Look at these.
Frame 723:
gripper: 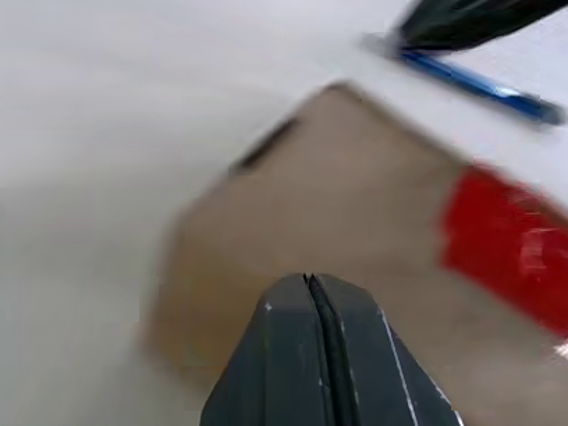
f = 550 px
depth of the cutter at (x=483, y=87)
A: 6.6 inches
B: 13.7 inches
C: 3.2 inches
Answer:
B
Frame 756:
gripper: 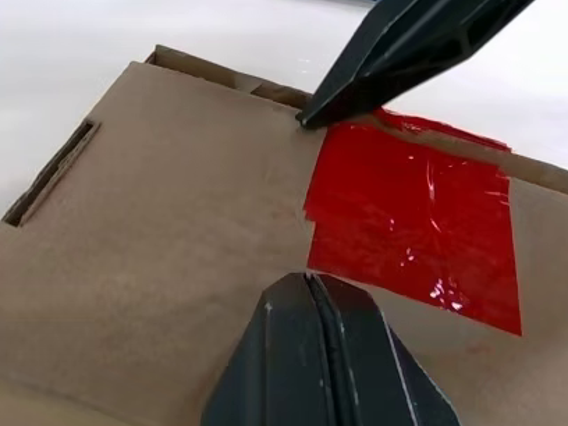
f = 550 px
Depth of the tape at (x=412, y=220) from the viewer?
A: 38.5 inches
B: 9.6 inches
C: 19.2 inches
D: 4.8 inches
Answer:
D
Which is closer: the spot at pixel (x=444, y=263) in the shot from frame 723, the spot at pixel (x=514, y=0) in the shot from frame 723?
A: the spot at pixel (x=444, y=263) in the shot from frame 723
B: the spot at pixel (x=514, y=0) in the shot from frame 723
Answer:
A
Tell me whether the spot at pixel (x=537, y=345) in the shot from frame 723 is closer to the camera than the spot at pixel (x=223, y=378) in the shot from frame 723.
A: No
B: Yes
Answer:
A
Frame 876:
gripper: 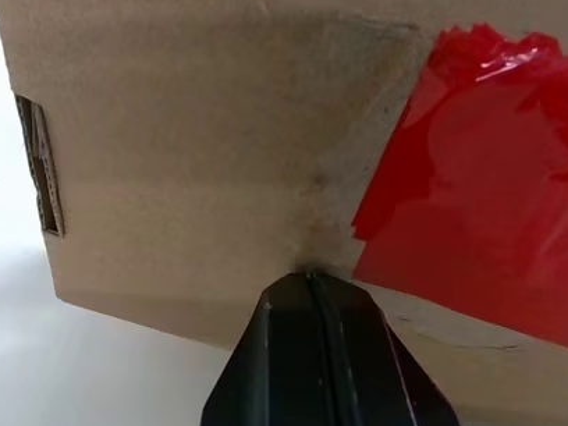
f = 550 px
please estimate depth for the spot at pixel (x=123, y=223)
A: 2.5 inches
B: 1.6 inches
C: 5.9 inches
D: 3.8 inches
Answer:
D
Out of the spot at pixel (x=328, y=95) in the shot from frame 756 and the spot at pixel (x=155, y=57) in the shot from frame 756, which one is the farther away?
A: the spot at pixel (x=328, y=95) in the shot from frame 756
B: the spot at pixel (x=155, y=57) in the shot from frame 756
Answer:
B
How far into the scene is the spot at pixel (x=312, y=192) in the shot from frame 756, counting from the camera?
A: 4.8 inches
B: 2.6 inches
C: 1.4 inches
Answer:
A
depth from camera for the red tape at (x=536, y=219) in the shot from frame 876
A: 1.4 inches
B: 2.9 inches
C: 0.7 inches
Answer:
B
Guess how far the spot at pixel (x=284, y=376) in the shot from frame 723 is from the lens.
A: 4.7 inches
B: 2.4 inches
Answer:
B
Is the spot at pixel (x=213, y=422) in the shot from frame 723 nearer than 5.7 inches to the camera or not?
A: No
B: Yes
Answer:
B
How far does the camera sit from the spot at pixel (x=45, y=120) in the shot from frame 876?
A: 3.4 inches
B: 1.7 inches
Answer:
A
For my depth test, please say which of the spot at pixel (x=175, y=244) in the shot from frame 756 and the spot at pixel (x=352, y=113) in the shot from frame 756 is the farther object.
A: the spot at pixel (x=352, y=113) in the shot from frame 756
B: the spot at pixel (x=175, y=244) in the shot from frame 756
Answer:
A
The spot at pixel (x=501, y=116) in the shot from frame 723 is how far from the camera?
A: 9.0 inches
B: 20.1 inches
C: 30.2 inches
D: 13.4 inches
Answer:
D
